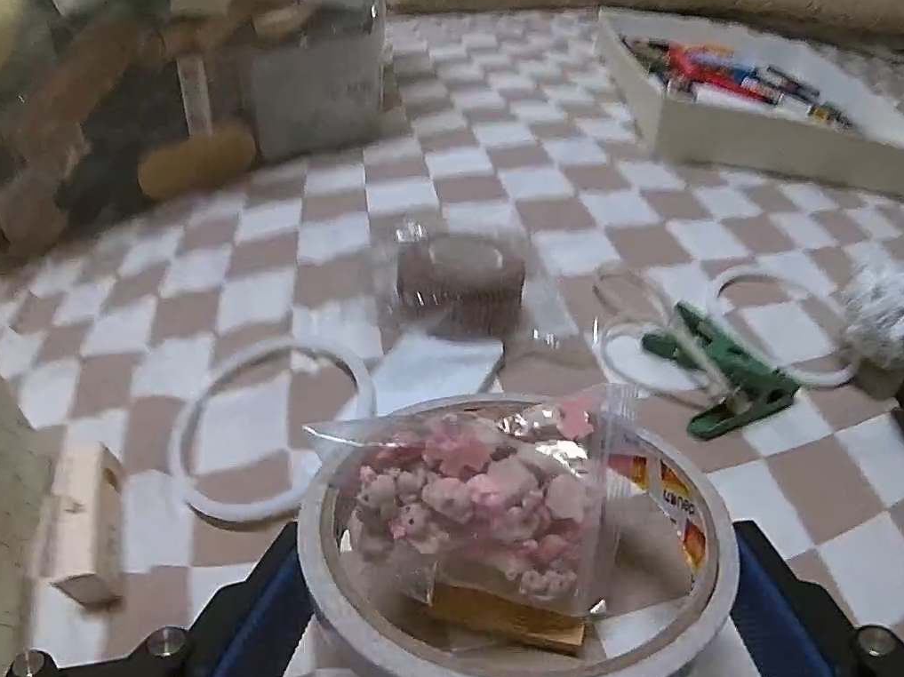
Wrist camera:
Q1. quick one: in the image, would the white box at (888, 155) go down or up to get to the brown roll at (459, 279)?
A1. Down

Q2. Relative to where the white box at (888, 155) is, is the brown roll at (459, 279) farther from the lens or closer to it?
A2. Closer

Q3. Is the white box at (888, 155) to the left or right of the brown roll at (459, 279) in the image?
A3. Right

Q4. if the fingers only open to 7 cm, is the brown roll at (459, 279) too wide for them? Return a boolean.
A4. False

